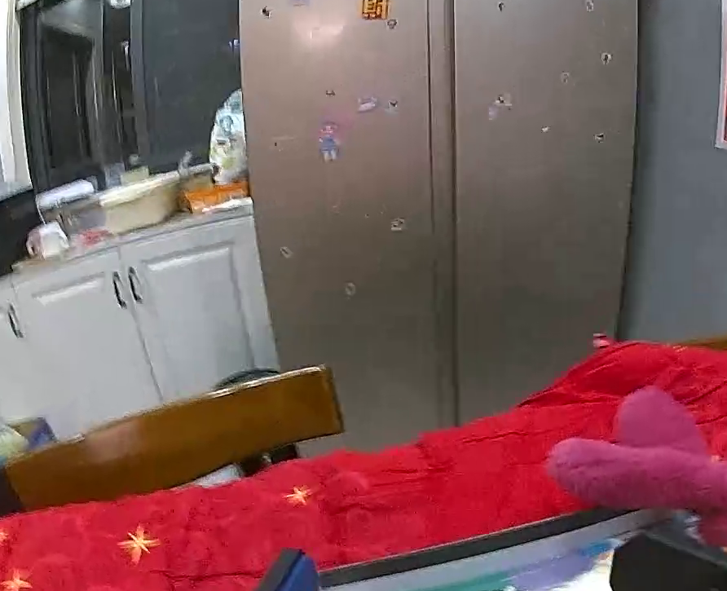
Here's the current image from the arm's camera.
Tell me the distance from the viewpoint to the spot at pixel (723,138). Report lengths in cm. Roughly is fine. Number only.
85
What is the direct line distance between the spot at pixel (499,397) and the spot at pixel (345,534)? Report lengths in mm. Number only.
1053
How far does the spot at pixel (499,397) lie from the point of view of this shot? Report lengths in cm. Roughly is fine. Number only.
128
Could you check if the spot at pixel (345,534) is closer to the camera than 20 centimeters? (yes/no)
No
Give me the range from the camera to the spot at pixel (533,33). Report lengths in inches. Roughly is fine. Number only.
39
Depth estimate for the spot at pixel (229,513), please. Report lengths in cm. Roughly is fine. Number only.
34
